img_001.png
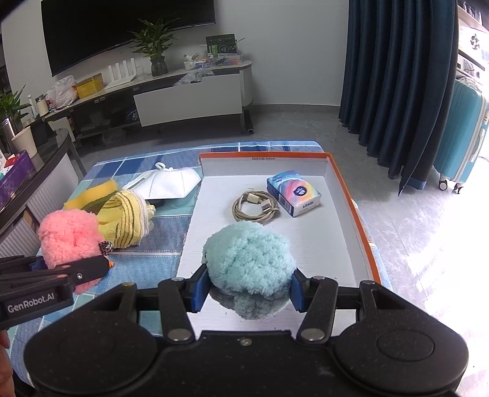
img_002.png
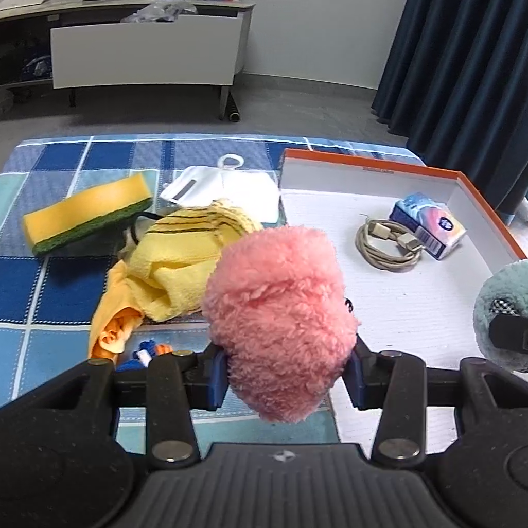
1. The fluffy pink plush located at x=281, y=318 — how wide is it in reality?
0.040 metres
